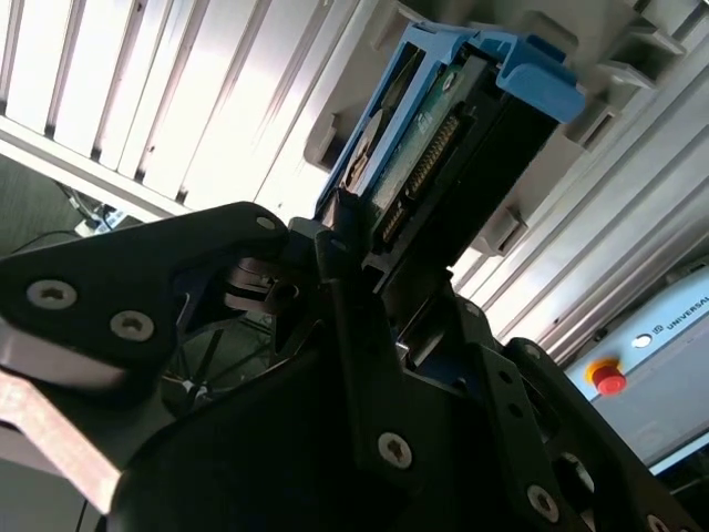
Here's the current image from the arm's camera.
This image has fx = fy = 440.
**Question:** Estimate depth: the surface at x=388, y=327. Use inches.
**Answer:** 3.6 in

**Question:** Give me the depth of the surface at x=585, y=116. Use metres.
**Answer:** 0.344 m

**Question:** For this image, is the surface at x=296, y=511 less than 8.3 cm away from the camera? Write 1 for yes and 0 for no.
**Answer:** 1

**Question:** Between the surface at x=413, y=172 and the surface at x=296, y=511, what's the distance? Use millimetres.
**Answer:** 86 mm

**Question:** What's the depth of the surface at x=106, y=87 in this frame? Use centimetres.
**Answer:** 36.0 cm

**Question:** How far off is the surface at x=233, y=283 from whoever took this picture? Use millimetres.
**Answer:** 105 mm

